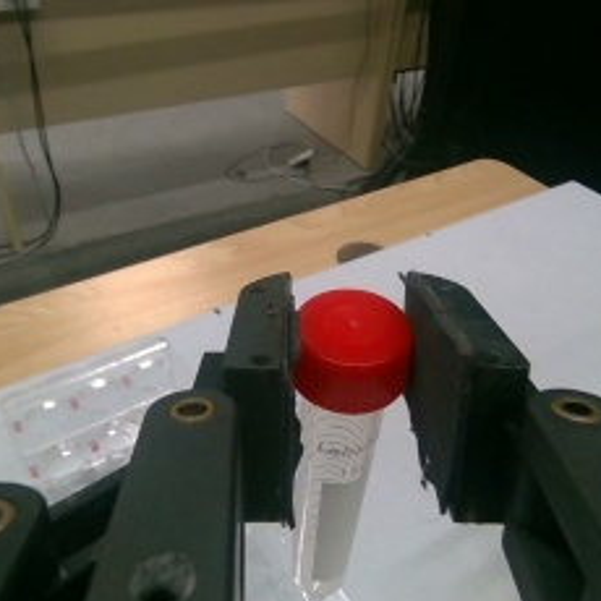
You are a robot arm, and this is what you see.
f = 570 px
Input: Do you know how wide the red screw cap is?
Output: approximately 1.7 centimeters
